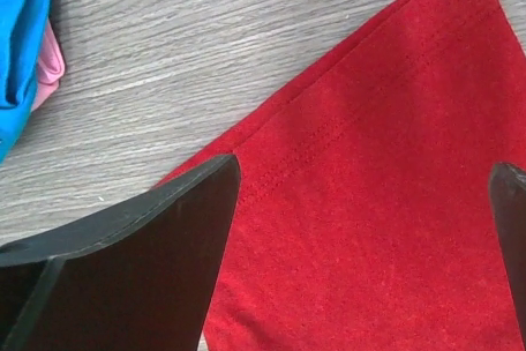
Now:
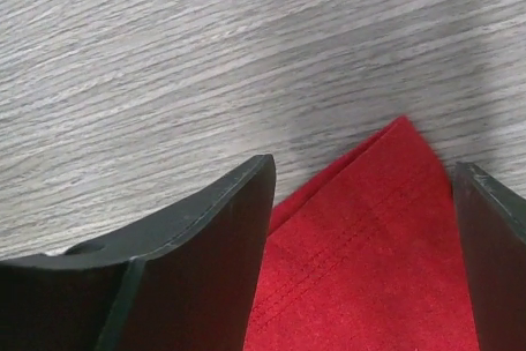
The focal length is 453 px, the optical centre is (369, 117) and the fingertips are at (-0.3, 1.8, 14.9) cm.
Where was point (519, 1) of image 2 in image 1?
out of view
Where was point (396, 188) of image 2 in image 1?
[450, 20]
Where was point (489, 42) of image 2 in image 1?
out of view
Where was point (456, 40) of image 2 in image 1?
out of view
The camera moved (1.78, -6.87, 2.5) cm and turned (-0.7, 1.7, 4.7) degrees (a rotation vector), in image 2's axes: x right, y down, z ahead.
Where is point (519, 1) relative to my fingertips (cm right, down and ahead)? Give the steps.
Match in image 1: out of view, so can't triangulate
Estimated depth ≈ 14.1 cm
Right of the camera = (x - centre x) · depth / focal length = (519 - 369) · 14.1 / 453 = 4.7 cm
Down from the camera = (y - centre y) · depth / focal length = (1 - 117) · 14.1 / 453 = -3.6 cm
Offset = (right, down, depth) - fingertips = (4.7, -3.6, 14.1) - (-0.3, 1.8, 14.9) = (5.0, -5.4, -0.8) cm
Would the fingertips close on that exact spot? no
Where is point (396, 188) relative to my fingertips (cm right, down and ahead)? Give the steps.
Match in image 1: (450, 20)
Lens distortion: small
With the camera's turn undone = (450, 20) rotated by (0.7, -1.7, -4.7) degrees = (428, 9)
Parallax in y = 9 - 188 = -179 px
Pixels from centre = 9 - 117 = -108 px
Depth = (focal length · move down - pixels from centre · move ahead) / parallax = (453 · (-6.87) - (-108) · 2.5) / (-179) = (-3112.11 - (-270)) / (-179) = -2842.11 / (-179) = 15.9 cm
Right of the camera = (x - centre x) · depth / focal length = (396 - 369) · 15.9 / 453 = 0.9 cm
Down from the camera = (y - centre y) · depth / focal length = (188 - 117) · 15.9 / 453 = 2.5 cm
Offset = (right, down, depth) - fingertips = (0.9, 2.5, 15.9) - (-0.3, 1.8, 14.9) = (1.2, 0.7, 1.0) cm
Would the fingertips close on that exact spot? maybe
